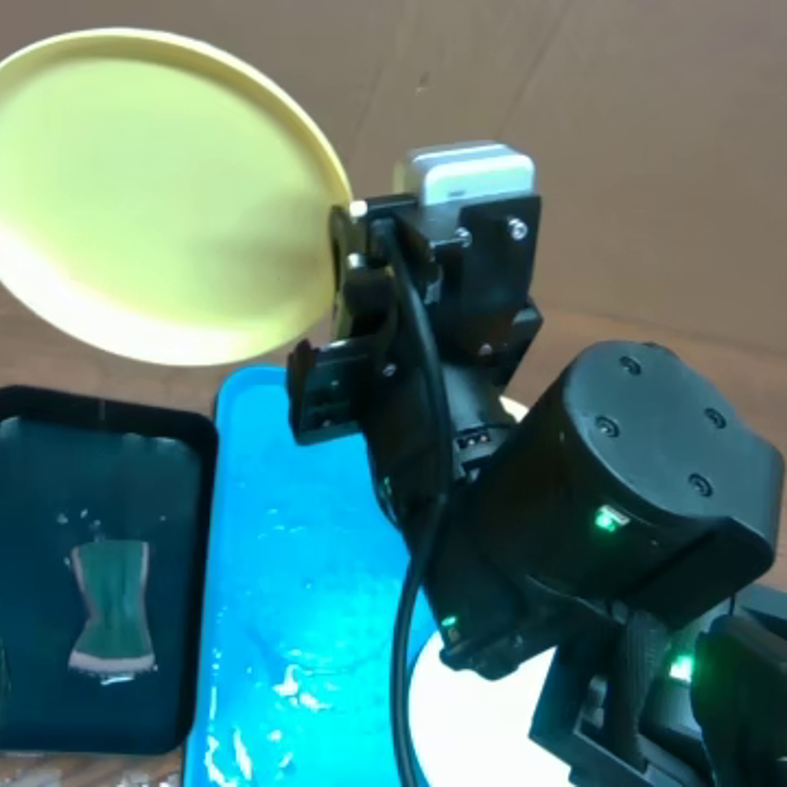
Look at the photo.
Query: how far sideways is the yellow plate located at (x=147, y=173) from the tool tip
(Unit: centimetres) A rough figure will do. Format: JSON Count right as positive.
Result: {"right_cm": -9}
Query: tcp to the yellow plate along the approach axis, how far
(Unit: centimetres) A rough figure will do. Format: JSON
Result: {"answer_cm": 26}
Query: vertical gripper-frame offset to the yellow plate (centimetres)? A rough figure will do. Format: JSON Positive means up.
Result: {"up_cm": 2}
